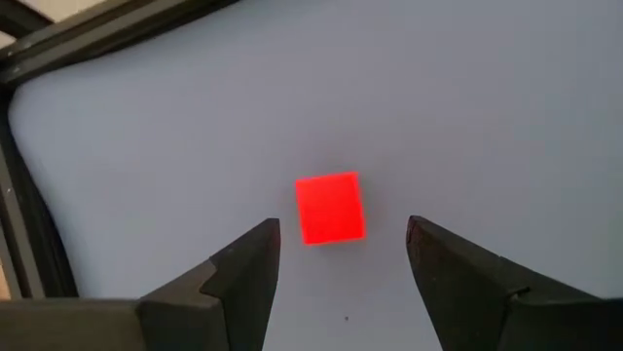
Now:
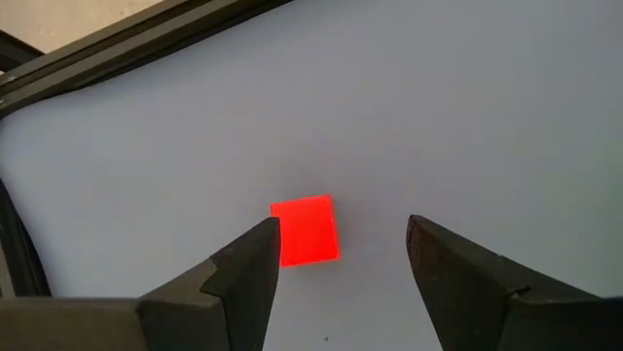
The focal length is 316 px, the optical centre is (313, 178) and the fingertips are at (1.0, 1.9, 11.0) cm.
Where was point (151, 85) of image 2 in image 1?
[160, 58]
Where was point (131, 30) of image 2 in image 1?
[140, 0]
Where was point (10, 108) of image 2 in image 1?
[23, 77]
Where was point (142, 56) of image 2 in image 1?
[152, 27]
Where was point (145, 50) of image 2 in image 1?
[153, 22]
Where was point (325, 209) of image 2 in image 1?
[350, 187]
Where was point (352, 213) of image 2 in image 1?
[378, 192]
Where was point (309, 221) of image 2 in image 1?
[335, 199]
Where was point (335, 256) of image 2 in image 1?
[360, 235]
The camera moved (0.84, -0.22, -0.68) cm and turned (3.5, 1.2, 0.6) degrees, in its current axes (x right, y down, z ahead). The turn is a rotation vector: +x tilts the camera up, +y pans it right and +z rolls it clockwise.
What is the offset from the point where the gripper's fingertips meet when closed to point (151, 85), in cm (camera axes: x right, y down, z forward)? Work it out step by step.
Match in image 1: (160, 58)
Lens distortion: small
Without the rotation = (160, 58) rotated by (-3.5, -1.2, -0.6) degrees = (154, 80)
Disparity in y = 80 - 85 = -5 px, too small to triangulate
Depth by eye ≈ 18.7 cm
Right of the camera = (x - centre x) · depth / focal length = (151 - 313) · 18.7 / 316 = -9.6 cm
Down from the camera = (y - centre y) · depth / focal length = (85 - 178) · 18.7 / 316 = -5.5 cm
From the fingertips = (right, down, depth) - fingertips = (-9.6, -5.5, 18.7) - (1.0, 1.9, 11.0) = (-10.6, -7.4, 7.7) cm
Between the fingers? no
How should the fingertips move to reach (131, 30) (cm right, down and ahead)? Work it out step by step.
Match in image 1: (140, 0)
Lens distortion: small
Without the rotation = (140, 0) rotated by (-3.5, -1.2, -0.6) degrees = (135, 25)
Disparity in y = 25 - 30 = -5 px, too small to triangulate
Depth by eye ≈ 17.7 cm
Right of the camera ≈ -10.3 cm
Down from the camera ≈ -8.4 cm
From the fingertips = (right, down, depth) - fingertips = (-10.3, -8.4, 17.7) - (1.0, 1.9, 11.0) = (-11.3, -10.3, 6.7) cm
Between the fingers? no
